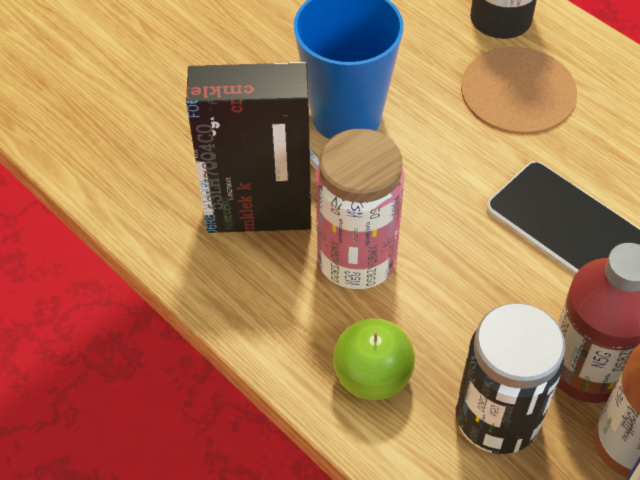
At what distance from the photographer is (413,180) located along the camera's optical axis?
0.912m

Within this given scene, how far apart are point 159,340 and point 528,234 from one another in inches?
33.10

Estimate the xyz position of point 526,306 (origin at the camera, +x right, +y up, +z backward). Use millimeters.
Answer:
(137, -44, -703)

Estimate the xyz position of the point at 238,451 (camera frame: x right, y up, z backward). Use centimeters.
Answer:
(-11.4, -29.5, -148.4)

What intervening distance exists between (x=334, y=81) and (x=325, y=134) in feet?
0.277

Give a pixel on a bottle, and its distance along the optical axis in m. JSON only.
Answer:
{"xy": [600, 324], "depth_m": 0.711}

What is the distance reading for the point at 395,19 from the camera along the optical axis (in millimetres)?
876

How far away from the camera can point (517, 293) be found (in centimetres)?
84.6

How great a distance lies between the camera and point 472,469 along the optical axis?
2.498 feet

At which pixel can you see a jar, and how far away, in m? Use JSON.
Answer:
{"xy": [359, 208], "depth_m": 0.757}

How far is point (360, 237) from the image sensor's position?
78.4cm

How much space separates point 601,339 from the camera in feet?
2.358

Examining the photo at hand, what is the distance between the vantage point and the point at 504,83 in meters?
0.971

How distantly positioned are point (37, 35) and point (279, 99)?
0.371 m

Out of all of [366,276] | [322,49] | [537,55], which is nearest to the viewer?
[366,276]

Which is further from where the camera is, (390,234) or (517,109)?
(517,109)

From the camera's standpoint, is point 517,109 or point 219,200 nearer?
point 219,200

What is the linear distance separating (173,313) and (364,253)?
0.161 metres

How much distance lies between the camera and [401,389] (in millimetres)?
775
